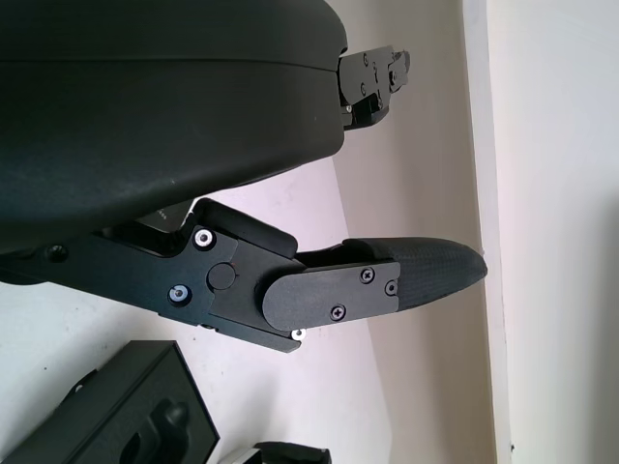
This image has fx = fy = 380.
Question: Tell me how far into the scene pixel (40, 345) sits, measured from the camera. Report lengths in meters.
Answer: Roughly 0.186 m.

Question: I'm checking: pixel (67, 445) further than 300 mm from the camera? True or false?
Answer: False.

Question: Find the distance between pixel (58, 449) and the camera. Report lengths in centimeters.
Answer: Roughly 16.2 cm.

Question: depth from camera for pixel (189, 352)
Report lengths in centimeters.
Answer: Roughly 28.6 cm.

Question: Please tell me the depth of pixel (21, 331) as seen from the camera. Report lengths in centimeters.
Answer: Roughly 17.9 cm.

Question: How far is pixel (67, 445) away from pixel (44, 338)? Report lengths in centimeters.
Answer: Roughly 5.3 cm.

